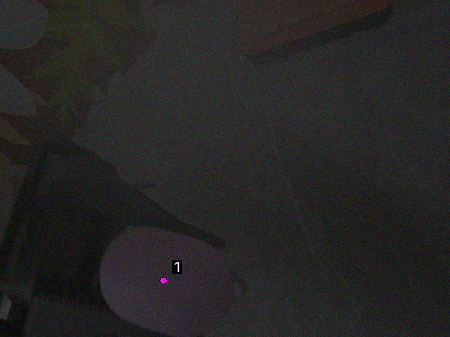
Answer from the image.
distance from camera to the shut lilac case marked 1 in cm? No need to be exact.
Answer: Close to 16 centimeters.
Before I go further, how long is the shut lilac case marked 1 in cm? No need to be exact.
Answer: Roughly 6 centimeters.
